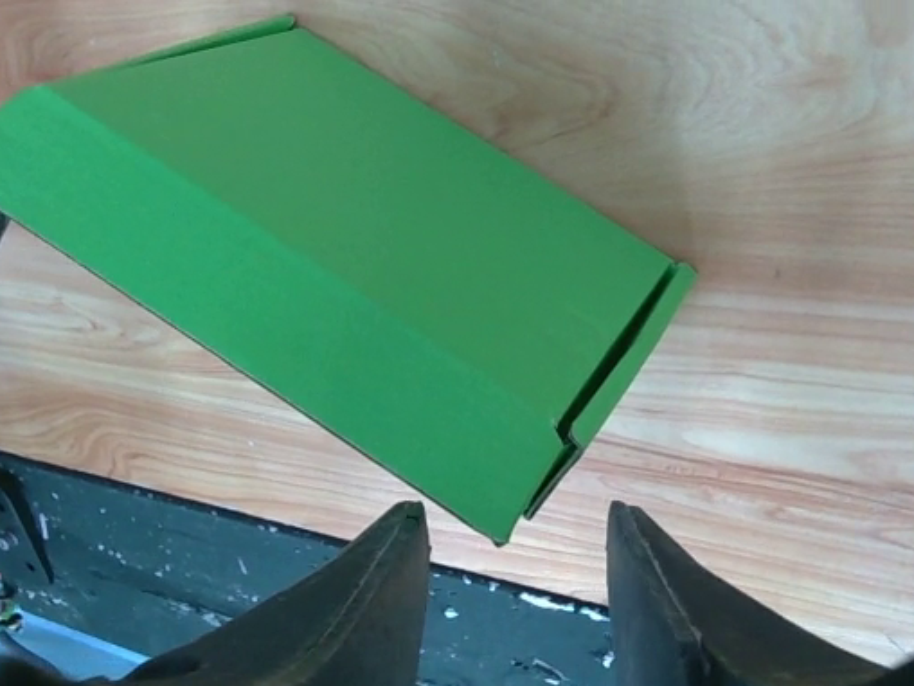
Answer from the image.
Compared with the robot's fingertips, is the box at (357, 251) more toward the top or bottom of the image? top
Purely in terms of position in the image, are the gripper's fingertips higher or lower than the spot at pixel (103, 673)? higher
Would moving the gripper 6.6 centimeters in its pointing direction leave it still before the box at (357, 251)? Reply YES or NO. NO
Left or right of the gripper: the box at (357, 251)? left
